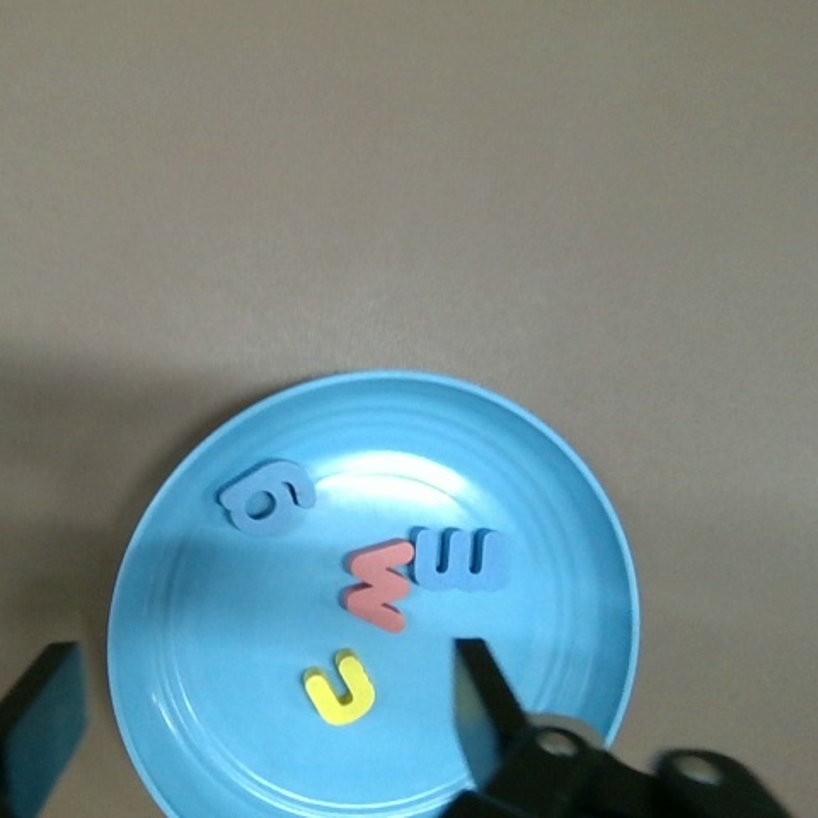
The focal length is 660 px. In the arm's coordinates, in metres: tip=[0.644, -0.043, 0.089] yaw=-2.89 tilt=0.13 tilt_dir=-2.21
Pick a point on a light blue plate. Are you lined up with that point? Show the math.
Light blue plate: at (224, 612)
Where the gripper would land: (258, 560)
Offset right in the picture: about -0.014 m
Offset up in the picture: about -0.019 m
Picture right, in the arm's axes = (cos(yaw), sin(yaw)) = (cos(-2.89), sin(-2.89)) = (-0.969, -0.249)
Picture up, in the arm's axes = (-sin(yaw), cos(yaw)) = (0.249, -0.969)
Move = offset right * picture right + offset up * picture up = -0.014 * (-0.969, -0.249) + (-0.019) * (0.249, -0.969) = (0.009, 0.022) m
Target = tip + move = (0.644, -0.043) + (0.009, 0.022) = (0.653, -0.021) m
Distance to move = sqrt(0.009^2 + 0.022^2) = 0.024 m
Lined up (within 0.02 m)? 0.024 >= 0.02, so no
